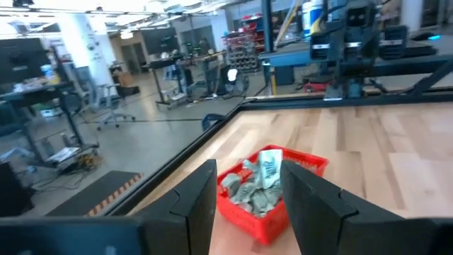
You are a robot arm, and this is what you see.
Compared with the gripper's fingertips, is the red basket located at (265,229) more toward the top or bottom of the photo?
bottom
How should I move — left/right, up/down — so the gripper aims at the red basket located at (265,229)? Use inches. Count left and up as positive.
(-1.1, -4.7)
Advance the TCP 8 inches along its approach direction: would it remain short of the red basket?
no
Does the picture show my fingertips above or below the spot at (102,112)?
below
